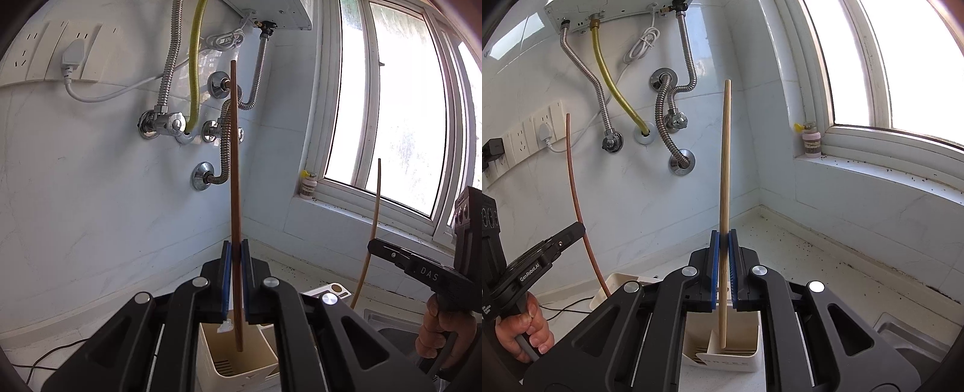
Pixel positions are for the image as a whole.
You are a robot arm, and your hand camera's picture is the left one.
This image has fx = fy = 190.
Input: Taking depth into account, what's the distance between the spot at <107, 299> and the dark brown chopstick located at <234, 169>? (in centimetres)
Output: 35.1 cm
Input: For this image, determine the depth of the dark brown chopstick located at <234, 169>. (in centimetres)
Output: 12.1 cm
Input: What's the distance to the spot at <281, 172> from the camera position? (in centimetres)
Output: 52.5 cm
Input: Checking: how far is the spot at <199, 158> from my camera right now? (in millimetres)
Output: 373 mm
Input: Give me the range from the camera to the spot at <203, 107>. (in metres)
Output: 0.328 m
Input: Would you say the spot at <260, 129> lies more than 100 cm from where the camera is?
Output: no
